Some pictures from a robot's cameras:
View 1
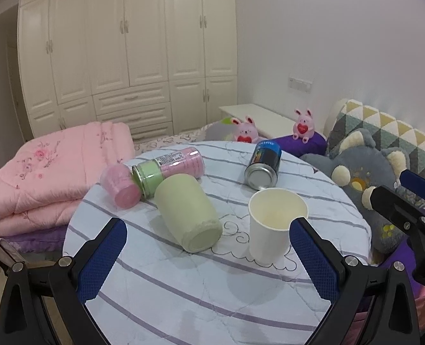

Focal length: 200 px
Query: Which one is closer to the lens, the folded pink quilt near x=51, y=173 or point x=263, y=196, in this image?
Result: Point x=263, y=196
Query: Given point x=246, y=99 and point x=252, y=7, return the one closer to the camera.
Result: Point x=252, y=7
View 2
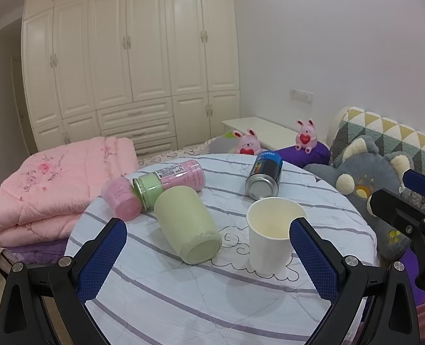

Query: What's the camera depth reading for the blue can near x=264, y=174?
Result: 35 cm
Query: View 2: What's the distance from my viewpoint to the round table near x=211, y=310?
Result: 19 cm
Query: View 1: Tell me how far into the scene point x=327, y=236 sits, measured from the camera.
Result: 27 cm
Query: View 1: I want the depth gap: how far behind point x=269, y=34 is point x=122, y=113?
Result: 41 cm
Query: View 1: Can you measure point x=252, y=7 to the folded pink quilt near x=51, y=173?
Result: 207 cm
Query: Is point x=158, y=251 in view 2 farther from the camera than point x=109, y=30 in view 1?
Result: Nope
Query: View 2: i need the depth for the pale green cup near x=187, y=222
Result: 25 cm
